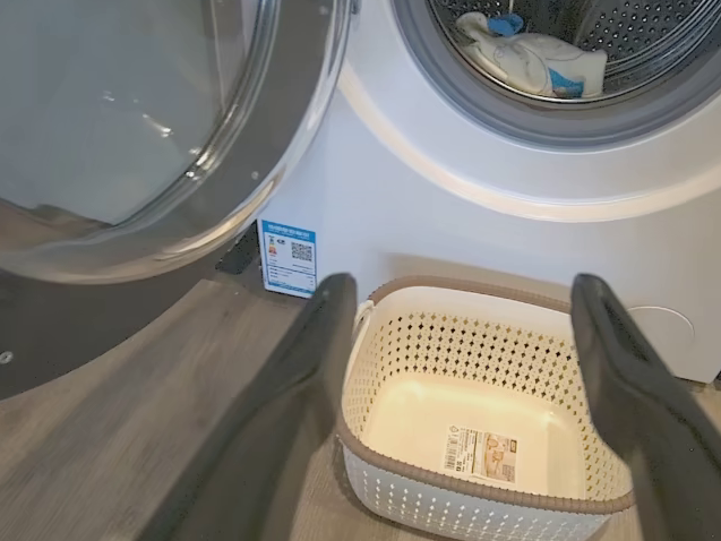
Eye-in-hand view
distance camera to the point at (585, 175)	51.9 cm.
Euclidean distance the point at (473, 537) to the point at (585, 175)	35.3 cm.
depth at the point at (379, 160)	56.6 cm.
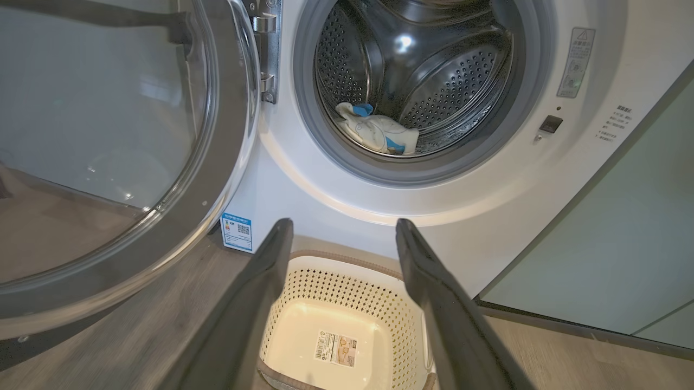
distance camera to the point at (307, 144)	43.4 cm.
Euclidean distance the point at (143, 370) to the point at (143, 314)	11.0 cm.
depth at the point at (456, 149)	42.8 cm.
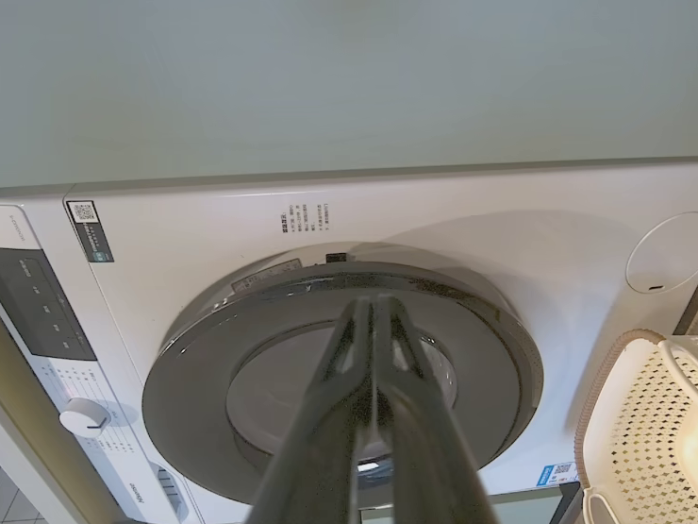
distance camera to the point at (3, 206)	40.6 cm.
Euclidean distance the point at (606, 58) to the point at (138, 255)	44.7 cm.
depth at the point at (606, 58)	36.6 cm.
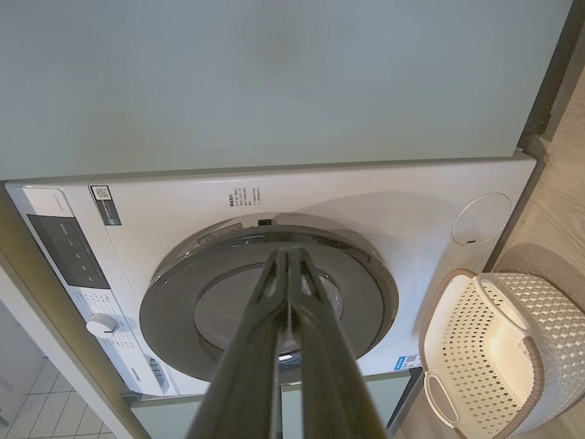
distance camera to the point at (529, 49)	36.6 cm.
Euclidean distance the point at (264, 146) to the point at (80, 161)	23.1 cm.
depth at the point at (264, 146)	39.0 cm.
